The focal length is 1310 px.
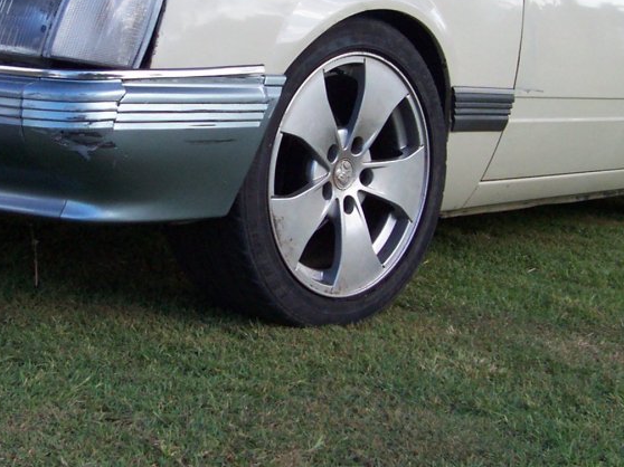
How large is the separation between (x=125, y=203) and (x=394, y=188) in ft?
2.92

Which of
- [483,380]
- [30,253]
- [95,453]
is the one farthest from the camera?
[30,253]

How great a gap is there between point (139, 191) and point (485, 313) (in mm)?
1202

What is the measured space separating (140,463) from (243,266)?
79cm

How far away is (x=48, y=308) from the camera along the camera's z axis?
3178mm

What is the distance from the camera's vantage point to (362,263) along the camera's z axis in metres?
3.34

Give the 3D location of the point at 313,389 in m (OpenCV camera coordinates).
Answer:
(0.00, 0.33, 2.81)

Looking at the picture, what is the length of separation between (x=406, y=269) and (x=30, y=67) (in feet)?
4.08

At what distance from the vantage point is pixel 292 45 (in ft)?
9.75

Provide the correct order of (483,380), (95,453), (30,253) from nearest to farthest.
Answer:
(95,453)
(483,380)
(30,253)

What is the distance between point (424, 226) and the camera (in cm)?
352

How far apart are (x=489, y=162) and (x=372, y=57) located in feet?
2.54

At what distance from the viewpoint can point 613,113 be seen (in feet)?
14.4

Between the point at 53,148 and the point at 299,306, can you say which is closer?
the point at 53,148

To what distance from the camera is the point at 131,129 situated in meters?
2.67

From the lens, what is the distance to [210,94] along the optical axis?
9.18ft

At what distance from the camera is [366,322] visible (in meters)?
3.37

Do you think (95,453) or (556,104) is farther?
(556,104)

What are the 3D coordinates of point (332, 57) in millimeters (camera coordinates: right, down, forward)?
(50, -422, 3121)

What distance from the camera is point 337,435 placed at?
256 centimetres

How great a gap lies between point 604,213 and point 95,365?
3.35 meters

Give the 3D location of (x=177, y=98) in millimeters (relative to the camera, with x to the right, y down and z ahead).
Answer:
(-283, -282, 2729)

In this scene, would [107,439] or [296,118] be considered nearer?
[107,439]
